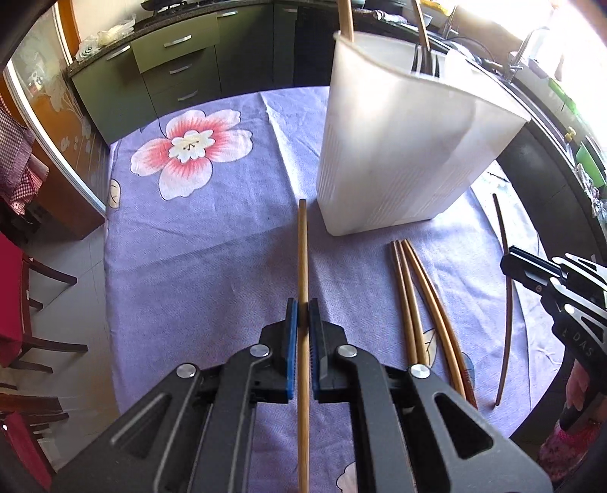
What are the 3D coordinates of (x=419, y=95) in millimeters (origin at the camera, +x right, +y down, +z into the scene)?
(50, -65, 74)

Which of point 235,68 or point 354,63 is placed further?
point 235,68

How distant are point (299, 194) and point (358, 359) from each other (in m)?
0.180

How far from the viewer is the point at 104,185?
23.2cm

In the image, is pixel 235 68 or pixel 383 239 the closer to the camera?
pixel 383 239

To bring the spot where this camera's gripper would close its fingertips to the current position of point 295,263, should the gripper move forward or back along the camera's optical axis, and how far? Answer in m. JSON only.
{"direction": "forward", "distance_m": 0.068}

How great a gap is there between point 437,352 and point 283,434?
150 mm

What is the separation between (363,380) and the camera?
2.47 inches

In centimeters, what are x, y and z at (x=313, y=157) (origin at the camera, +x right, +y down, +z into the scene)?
(1.3, -10.2, 24.9)

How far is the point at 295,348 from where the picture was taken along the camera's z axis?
0.085 m

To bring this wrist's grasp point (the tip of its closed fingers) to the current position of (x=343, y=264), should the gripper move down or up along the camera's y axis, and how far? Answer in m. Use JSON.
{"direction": "up", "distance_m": 0.021}

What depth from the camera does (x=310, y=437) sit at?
14.0cm

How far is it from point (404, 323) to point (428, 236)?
0.097 m

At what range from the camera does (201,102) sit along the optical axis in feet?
4.164

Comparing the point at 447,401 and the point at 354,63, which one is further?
the point at 354,63

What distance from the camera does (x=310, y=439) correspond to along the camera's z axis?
0.139 m

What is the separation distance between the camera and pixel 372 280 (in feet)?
0.644

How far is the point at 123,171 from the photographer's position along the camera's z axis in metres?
0.233

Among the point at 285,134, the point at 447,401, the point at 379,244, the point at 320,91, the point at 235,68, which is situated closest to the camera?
the point at 447,401

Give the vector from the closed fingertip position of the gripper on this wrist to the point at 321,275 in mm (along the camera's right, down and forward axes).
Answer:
(17, -12, 65)

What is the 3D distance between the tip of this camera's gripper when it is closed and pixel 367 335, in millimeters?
80

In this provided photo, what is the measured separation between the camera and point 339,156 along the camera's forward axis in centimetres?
13.3

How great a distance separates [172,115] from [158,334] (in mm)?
317

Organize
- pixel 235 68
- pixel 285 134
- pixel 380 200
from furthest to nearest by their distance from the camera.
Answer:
1. pixel 235 68
2. pixel 285 134
3. pixel 380 200

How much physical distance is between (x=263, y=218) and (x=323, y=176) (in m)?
0.070

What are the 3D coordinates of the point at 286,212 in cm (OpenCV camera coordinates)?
(-1.3, -3.4, 21.7)
